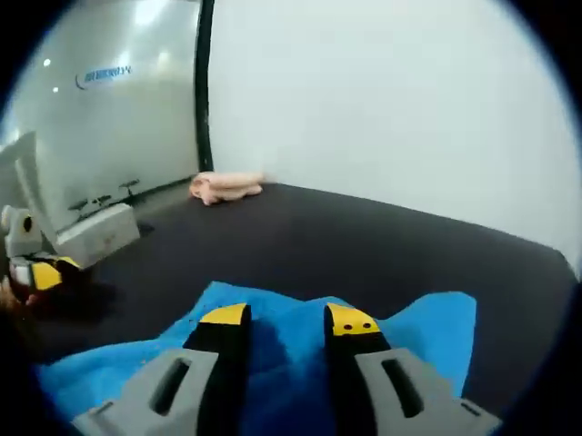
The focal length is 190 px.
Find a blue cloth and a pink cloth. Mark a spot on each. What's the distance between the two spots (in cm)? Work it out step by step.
Blue cloth: pixel (294, 368), depth ≈ 8.6 cm
Pink cloth: pixel (211, 186), depth ≈ 41.6 cm
Offset across the image ≈ 24.3 cm
Depth offset = 41.6 − 8.6 = 33.0 cm
Straight-line distance = √(offset across the image² + depth offset²) = √(24.3² + 33.0²) = 41.0 cm
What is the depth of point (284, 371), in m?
0.085
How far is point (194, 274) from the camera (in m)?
0.211
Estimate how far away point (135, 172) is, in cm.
52.1
